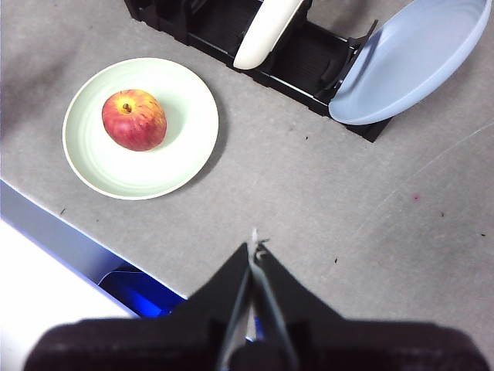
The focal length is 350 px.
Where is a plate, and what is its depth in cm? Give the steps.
Position in the image: (184, 123)
Endpoints: (62, 129), (218, 129)
Apparent size = 218 − 62 = 156 px
Actual size ≈ 19.6 cm
Distance = focal length × actual size ÷ apparent size = 350 × 19.6 ÷ 156 = 44.0 cm
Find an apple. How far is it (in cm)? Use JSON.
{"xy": [133, 118], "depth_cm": 40.0}
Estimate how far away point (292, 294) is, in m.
0.090
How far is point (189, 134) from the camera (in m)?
0.462
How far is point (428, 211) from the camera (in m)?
0.442
